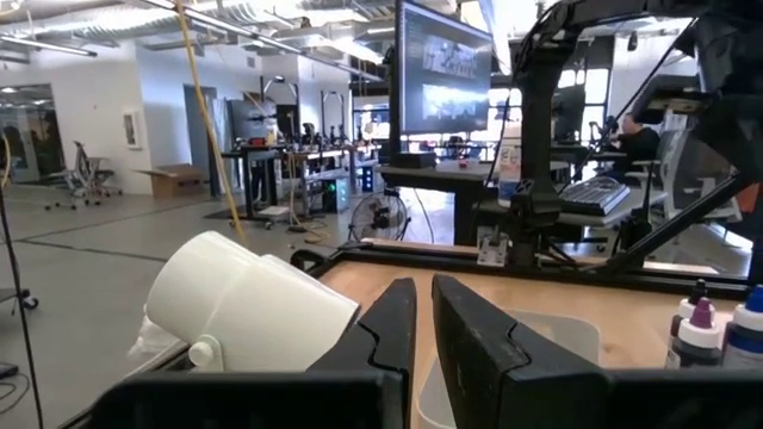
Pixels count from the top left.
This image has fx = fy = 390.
Nudging the blue-tipped bottle seen at (743, 341) sideways with fingers on its left side in the camera's view: away from the gripper or toward the gripper? away from the gripper
Which way would a fan aimed from the blue-tipped bottle seen at (743, 341) at the white cylinder seen at (229, 296) push the air, left or right as seen by the camera? left
Shifting the gripper to the camera's right: is that moving closer to the white cylinder seen at (229, 296)? no
